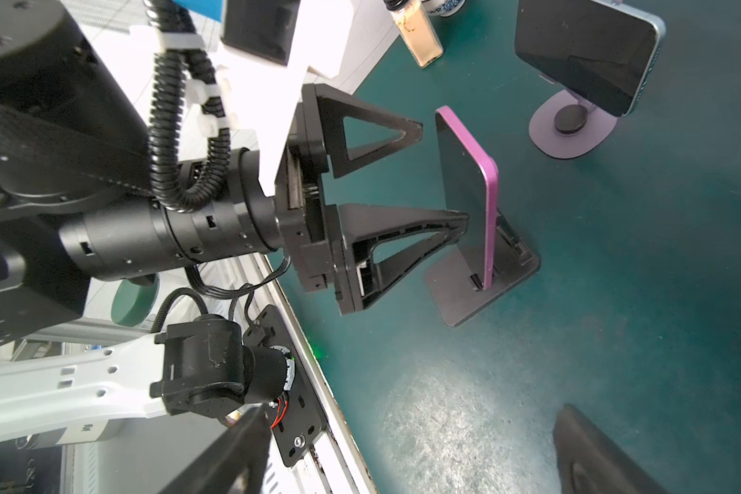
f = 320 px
quick one: wrist camera frame, up or down for the fingers to point at the pink phone at pixel column 469, row 169
Return JSON.
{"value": "up"}

How far does the hand need to go straight ahead to be even with the pink phone at pixel column 469, row 169 (centimetres)? Return JSON.
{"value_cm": 13.0}

